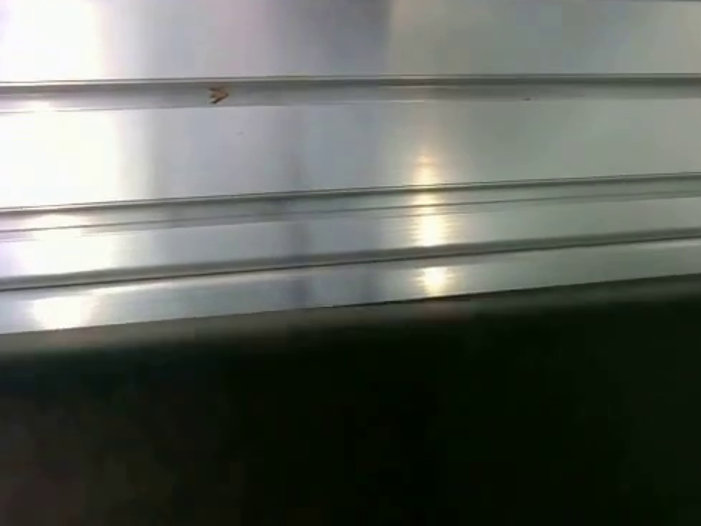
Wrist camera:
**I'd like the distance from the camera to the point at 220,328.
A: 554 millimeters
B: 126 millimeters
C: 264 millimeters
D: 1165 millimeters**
B: 126 millimeters

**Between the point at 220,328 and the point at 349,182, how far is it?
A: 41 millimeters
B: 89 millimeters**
B: 89 millimeters

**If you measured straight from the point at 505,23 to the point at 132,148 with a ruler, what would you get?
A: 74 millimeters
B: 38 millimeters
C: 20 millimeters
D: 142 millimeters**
D: 142 millimeters

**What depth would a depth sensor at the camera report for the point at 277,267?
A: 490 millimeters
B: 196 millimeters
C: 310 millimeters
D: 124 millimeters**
B: 196 millimeters

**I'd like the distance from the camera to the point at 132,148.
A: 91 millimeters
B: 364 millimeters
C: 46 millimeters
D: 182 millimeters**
D: 182 millimeters

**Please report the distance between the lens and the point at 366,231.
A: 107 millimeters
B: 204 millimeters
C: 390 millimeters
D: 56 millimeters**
B: 204 millimeters

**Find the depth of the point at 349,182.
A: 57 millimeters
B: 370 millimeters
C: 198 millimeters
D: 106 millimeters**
C: 198 millimeters

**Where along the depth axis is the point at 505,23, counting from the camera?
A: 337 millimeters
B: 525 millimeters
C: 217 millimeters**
C: 217 millimeters

